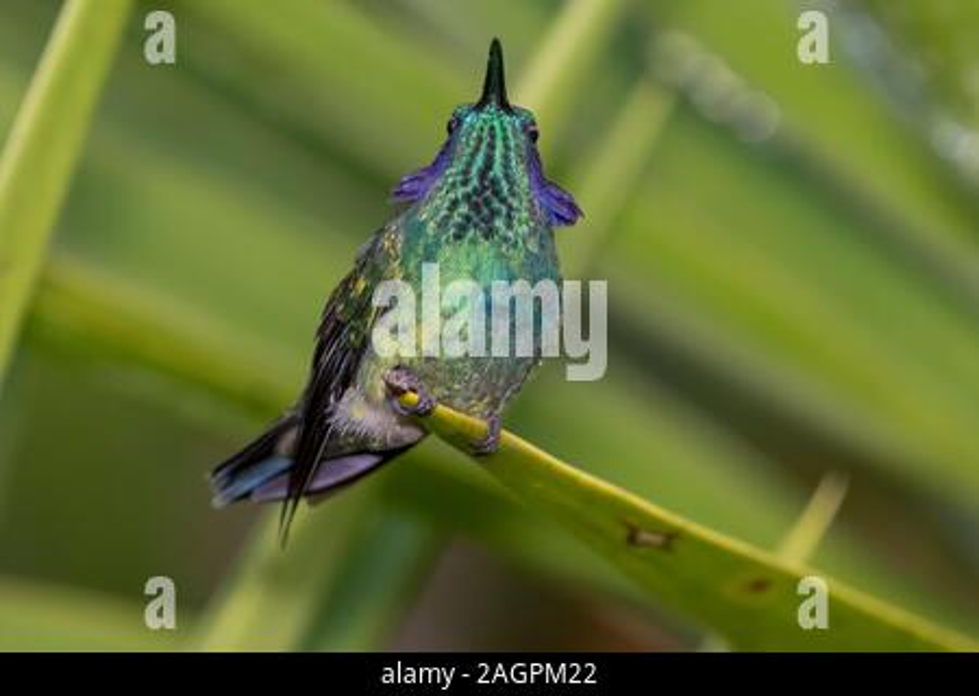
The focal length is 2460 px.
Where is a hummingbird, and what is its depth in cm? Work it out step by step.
Position in the image: (429, 227)
Endpoints: (286, 527), (534, 118)
Span in pixels = √((534 - 286)² + (527 - 118)²) = 478 px
Actual span ≈ 6.6 cm
Depth = focal length · actual span / span in pixels = 2460 · 6.6 / 478 = 34.0 cm
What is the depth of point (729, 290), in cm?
44.4
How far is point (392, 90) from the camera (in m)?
0.416
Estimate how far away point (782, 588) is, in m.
0.327
